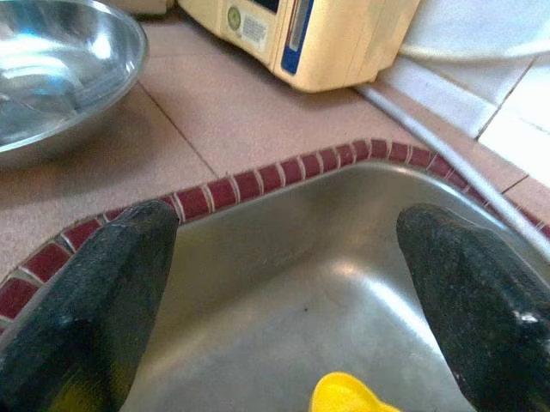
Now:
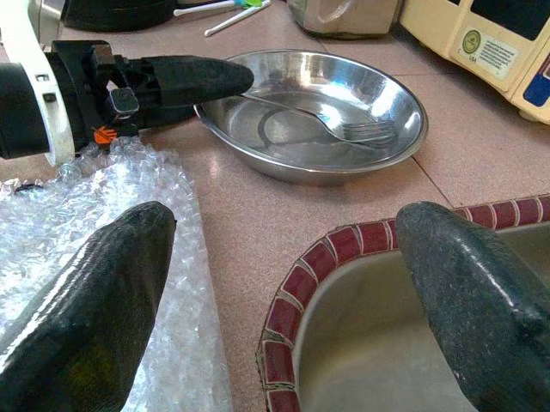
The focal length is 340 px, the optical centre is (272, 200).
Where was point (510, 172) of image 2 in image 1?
[277, 138]
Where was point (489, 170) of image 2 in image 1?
[258, 138]
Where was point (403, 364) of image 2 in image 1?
[222, 347]
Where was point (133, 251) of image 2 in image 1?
on the gripper
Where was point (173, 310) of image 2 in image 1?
out of view
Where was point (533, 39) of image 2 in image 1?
[275, 13]
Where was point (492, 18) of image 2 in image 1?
out of view
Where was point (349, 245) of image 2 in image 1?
hidden
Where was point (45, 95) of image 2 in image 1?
out of view
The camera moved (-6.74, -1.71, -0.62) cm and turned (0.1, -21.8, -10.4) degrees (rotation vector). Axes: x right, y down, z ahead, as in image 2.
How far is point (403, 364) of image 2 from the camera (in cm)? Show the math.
Same point in image 1: (222, 347)
Lens distortion: small
With the camera's turn undone = (222, 347) rotated by (-0.1, 21.8, 10.4) degrees = (326, 348)
Parallax in x = 326 − 403 = -77 px
Pixels from centre = 326 − 272 = 54 px
Depth = (focal length × move right − pixels from centre × move ahead) ÷ parallax = (340 × (-6.74) − 54 × (-0.62)) ÷ (-77) = (-2291.6 − (-33.48)) ÷ (-77) = -2258.12 ÷ (-77) = 29.3 cm
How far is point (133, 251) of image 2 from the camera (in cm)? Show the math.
Same point in image 1: it moves with the camera, so can't triangulate
Depth ≈ 7.2 cm
